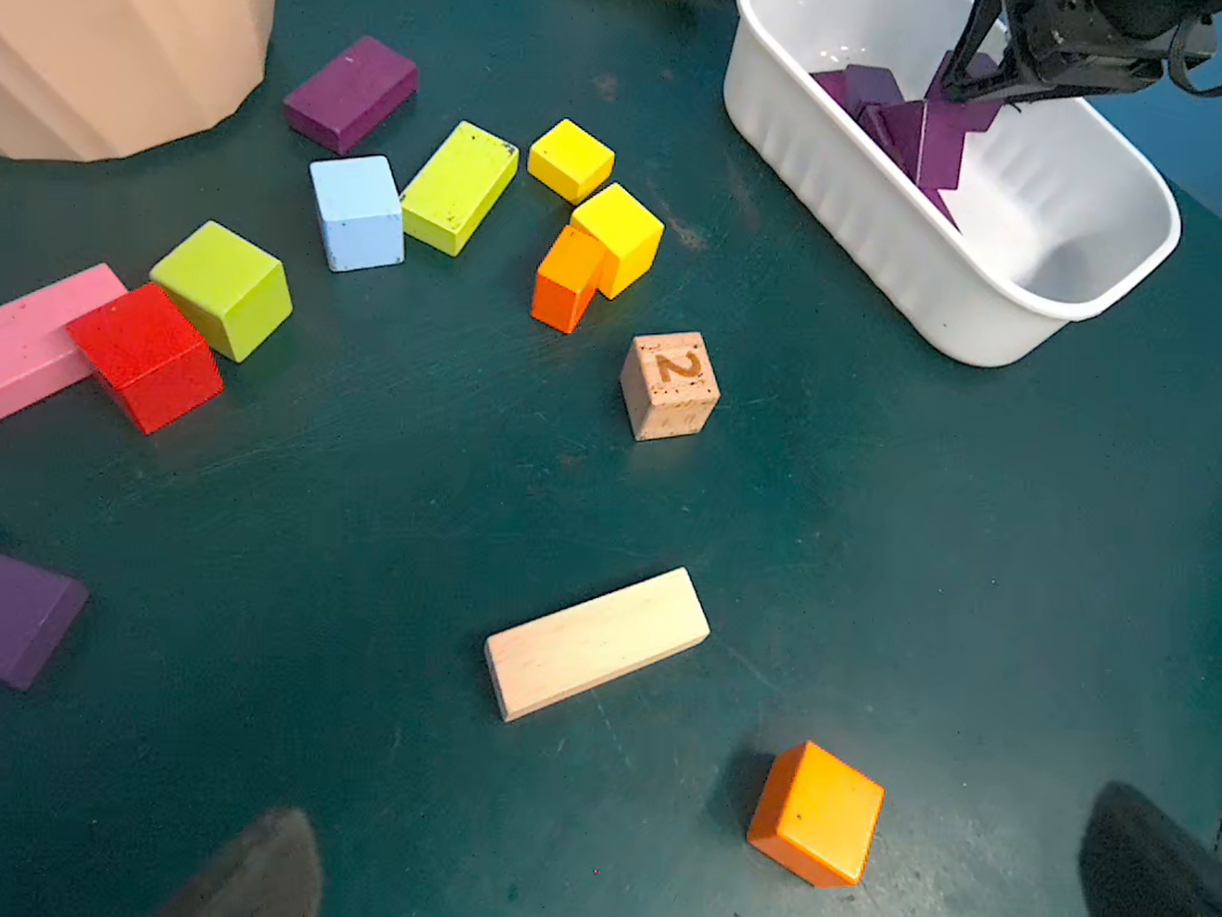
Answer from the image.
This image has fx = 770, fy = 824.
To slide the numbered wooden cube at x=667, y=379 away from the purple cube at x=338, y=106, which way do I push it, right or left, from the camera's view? right
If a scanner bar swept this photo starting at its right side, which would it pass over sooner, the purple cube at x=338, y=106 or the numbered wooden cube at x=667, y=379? the numbered wooden cube
